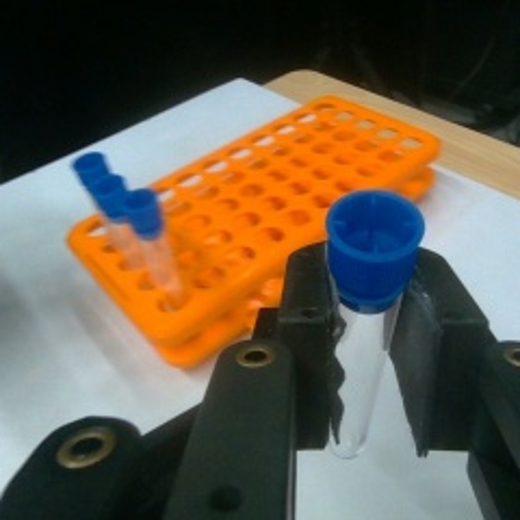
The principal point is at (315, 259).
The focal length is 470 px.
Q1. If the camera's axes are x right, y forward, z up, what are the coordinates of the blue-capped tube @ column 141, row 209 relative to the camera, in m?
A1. (-0.073, 0.198, 0.021)

